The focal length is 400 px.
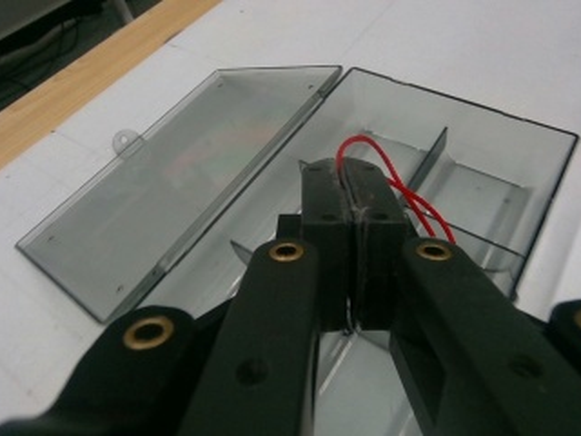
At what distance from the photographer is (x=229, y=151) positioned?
0.877ft

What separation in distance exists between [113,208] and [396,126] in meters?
0.184

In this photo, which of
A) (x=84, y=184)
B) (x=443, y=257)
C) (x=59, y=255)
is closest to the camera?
(x=443, y=257)

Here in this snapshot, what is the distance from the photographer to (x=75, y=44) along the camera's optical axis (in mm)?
1649

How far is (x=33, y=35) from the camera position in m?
1.595

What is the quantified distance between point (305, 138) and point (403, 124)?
0.204ft

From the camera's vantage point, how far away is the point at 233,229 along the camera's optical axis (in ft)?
0.713

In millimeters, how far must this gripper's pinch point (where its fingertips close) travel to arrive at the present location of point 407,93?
136

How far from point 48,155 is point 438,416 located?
0.313 m

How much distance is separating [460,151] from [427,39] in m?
0.136

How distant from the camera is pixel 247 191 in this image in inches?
8.01

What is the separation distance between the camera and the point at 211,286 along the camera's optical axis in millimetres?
209

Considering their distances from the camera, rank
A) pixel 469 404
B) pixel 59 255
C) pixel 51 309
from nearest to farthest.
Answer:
pixel 469 404, pixel 51 309, pixel 59 255

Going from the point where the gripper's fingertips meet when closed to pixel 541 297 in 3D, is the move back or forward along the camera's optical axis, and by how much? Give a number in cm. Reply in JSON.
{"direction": "forward", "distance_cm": 7.1}

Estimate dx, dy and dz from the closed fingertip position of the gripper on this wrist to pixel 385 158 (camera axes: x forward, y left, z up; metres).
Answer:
(0.128, -0.046, 0.031)

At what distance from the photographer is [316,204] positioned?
9.3 centimetres

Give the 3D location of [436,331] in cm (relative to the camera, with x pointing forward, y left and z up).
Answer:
(6.3, -2.4, -1.9)

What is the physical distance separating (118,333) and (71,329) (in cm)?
17.5

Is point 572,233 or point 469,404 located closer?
point 469,404

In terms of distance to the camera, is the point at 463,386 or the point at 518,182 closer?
the point at 463,386

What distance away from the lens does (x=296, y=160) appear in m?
0.224

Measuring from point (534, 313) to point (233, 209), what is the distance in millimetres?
152

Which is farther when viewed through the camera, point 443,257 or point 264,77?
point 264,77

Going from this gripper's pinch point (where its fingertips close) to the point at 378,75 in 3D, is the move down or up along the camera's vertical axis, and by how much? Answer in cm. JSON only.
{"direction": "up", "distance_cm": 7.6}

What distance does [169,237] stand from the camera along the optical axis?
0.235 meters

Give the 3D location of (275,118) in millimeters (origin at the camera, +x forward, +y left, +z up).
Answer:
(279, 10, 70)

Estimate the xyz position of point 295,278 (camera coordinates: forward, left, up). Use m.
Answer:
(0.070, -0.001, -0.011)
